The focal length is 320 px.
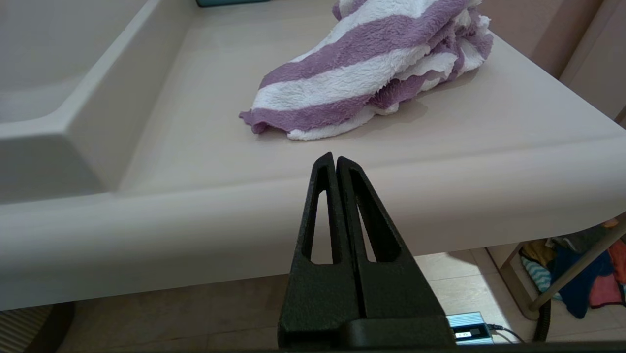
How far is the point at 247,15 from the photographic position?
0.419 metres

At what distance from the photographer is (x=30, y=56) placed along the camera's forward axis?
0.403 m

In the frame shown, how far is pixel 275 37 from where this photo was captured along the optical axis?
368mm

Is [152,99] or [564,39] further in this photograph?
[564,39]

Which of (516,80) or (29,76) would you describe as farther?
(29,76)

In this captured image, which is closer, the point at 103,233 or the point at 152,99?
the point at 103,233

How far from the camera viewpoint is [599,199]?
0.210 m

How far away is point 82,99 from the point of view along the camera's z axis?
0.658 ft

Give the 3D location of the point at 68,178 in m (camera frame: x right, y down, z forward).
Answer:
(-0.153, 0.001, 0.197)

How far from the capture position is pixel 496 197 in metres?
0.202

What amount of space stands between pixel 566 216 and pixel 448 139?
10.0 cm

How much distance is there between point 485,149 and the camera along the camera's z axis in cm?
21.7

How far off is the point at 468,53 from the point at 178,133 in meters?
0.249

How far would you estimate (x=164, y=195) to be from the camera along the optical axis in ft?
0.651

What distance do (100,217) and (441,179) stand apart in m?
0.212

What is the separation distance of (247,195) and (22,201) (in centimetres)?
14.8

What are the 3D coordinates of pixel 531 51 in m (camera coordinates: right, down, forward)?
(0.393, -0.225, 0.561)

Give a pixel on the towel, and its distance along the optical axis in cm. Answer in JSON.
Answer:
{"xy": [373, 73], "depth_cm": 20.7}
